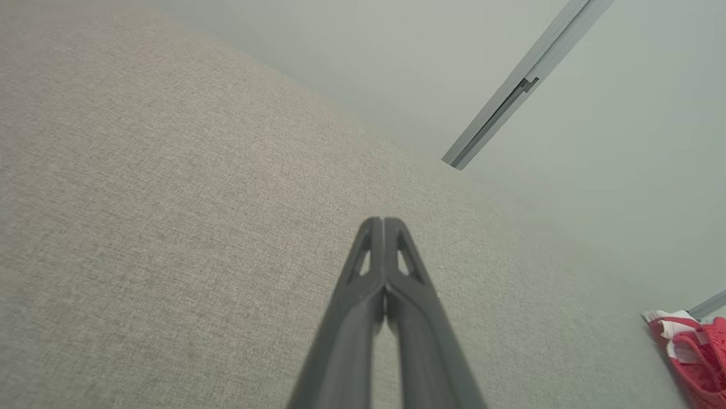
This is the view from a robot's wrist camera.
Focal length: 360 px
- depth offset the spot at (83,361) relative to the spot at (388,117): -0.624 m
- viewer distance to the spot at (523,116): 0.764 m
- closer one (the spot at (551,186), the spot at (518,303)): the spot at (518,303)
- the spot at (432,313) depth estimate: 0.072 m
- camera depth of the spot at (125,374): 0.158 m
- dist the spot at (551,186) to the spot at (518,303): 0.643 m
